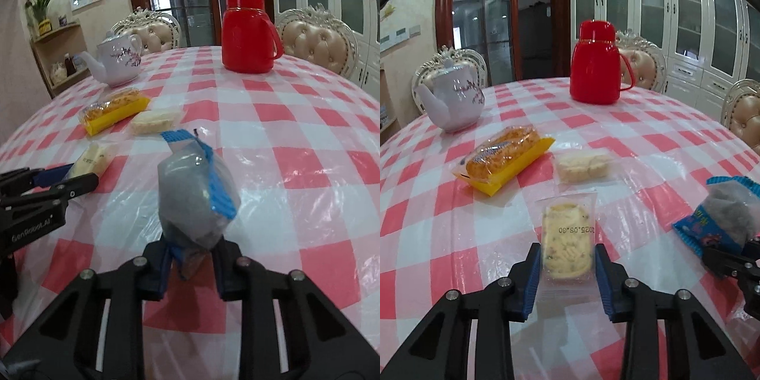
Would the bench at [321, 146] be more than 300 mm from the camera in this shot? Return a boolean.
False

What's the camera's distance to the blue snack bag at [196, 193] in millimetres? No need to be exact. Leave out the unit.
78

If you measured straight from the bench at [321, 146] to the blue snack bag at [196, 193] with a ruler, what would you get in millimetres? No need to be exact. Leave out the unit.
180

